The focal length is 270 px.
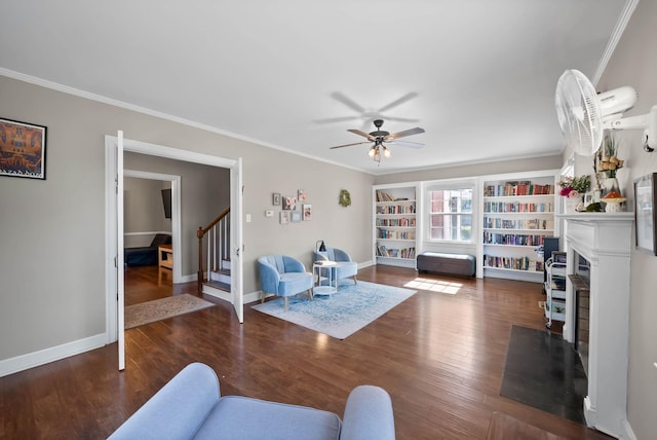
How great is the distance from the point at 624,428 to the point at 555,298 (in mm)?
1987

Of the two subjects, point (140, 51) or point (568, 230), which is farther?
point (568, 230)

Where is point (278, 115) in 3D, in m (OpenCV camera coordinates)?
(-0.61, -1.27, 3.29)

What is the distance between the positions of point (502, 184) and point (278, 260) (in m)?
5.01

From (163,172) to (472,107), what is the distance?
5.21 m

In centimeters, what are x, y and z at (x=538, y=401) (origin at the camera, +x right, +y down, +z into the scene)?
(157, 135, 201)

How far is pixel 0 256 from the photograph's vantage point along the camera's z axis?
2.28 metres

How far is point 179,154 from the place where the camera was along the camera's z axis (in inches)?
134

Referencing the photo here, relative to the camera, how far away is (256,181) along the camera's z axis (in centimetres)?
434

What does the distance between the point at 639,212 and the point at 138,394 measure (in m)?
3.50

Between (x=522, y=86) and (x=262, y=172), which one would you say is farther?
(x=262, y=172)

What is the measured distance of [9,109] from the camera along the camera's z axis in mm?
2324

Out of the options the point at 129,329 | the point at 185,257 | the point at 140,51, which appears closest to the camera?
the point at 140,51

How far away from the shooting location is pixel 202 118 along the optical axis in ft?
11.2

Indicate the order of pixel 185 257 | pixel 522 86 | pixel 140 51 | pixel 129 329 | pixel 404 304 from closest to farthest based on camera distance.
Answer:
pixel 140 51, pixel 522 86, pixel 129 329, pixel 404 304, pixel 185 257

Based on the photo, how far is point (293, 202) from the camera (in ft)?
16.3

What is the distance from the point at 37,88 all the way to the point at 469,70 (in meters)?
3.84

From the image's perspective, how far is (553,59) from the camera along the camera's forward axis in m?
2.12

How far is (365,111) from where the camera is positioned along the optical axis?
10.3 ft

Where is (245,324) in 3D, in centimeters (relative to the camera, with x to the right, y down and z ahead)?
(-105, 133, 343)

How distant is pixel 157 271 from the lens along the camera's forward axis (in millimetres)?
6418

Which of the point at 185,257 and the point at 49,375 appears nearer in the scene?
the point at 49,375

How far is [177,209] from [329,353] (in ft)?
14.1
